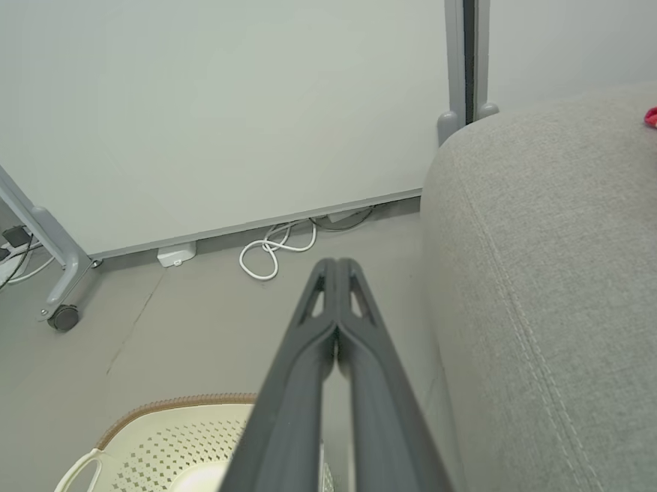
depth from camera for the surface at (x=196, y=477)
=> 51.9cm
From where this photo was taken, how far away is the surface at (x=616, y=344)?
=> 18.3cm
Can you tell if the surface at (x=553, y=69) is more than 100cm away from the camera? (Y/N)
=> N
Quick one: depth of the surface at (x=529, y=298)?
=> 23.0cm
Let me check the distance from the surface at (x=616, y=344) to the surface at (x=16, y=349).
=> 115.1cm
